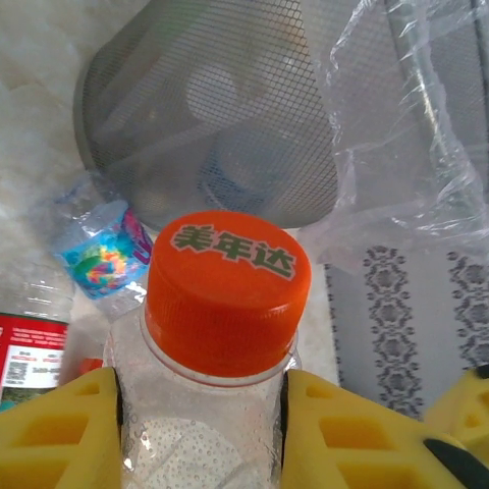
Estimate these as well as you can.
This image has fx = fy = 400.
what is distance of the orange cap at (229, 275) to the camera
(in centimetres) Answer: about 6.8 cm
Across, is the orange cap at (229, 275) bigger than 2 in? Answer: no
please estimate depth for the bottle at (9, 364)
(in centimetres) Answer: about 24.1 cm
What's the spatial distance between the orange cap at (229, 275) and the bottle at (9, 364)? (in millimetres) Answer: about 220 mm
